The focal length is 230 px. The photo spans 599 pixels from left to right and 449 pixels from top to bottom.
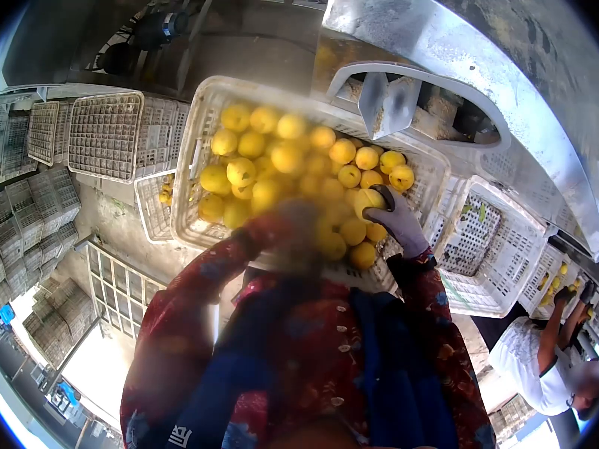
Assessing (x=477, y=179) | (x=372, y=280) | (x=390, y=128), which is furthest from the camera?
(x=372, y=280)

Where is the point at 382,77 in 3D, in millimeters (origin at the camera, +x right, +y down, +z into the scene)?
(120, -213, 267)

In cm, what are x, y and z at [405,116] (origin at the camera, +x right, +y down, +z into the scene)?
(15.2, -15.5, 27.9)

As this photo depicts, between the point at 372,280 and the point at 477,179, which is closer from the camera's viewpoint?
the point at 477,179

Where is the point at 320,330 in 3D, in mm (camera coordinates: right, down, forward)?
(25, 126, 250)

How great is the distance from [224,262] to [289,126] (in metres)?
0.323

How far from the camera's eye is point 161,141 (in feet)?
2.696

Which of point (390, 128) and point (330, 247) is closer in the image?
point (390, 128)

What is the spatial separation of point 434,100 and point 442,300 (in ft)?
1.108

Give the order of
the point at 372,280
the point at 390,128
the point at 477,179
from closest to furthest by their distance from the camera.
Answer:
1. the point at 390,128
2. the point at 477,179
3. the point at 372,280

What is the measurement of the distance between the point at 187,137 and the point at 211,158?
0.481ft

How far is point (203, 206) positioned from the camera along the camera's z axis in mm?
531

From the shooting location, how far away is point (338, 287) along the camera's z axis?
1.401 ft

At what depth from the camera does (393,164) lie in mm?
545

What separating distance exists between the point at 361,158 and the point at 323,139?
0.366 ft

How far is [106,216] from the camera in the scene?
1.585 metres

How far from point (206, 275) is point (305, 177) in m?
0.352

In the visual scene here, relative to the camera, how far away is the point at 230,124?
477 mm

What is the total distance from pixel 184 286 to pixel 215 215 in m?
0.285

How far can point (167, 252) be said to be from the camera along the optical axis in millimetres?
1686

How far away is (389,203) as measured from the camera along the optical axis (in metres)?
0.425

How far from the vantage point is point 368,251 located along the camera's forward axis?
59.3 centimetres
